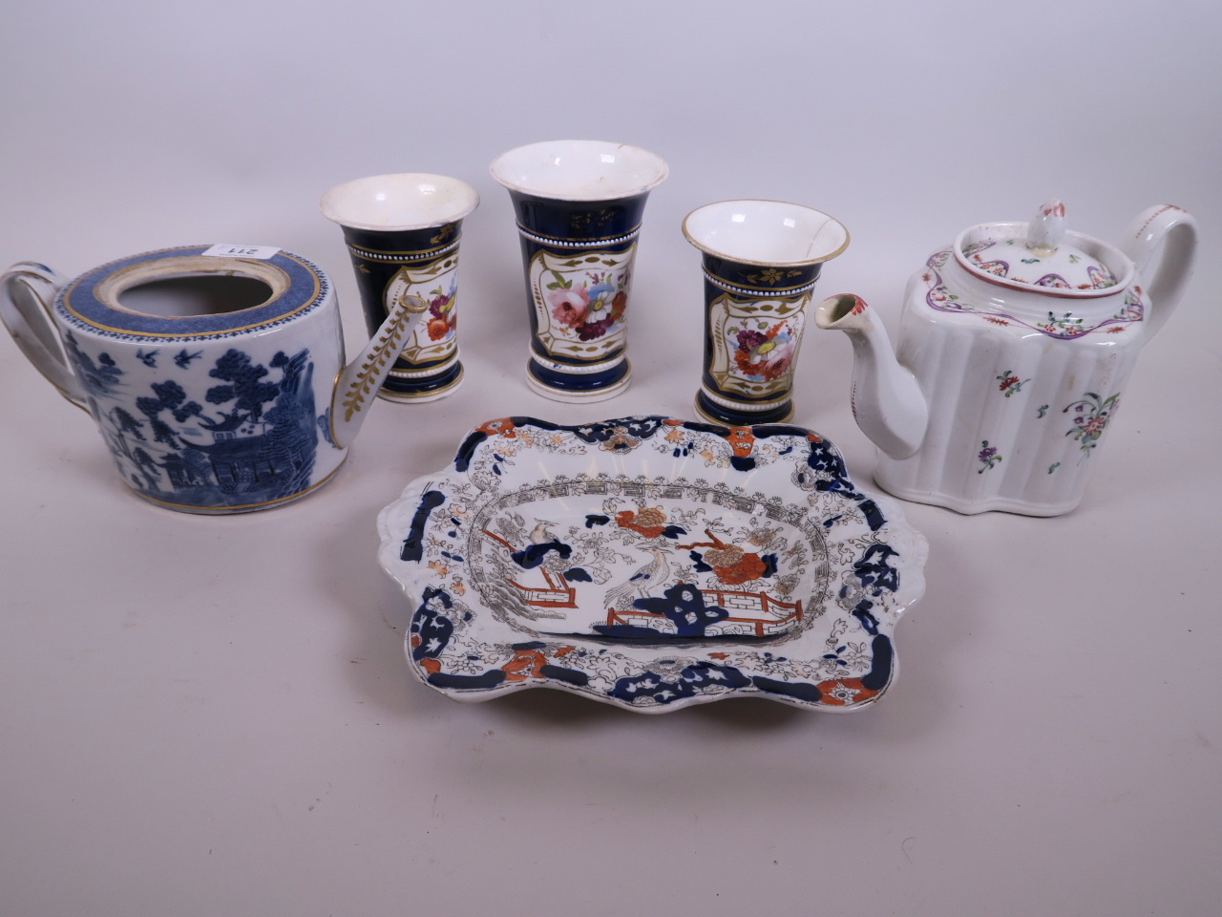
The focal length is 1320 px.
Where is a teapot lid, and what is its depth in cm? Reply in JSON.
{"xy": [1034, 253], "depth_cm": 65.8}
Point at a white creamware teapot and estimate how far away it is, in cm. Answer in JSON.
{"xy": [1009, 358], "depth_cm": 65.1}
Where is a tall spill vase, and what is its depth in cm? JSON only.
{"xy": [579, 258], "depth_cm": 75.5}
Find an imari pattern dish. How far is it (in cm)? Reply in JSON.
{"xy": [651, 564], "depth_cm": 66.1}
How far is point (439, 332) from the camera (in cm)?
80.1
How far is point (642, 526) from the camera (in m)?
0.681
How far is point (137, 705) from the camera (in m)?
0.584
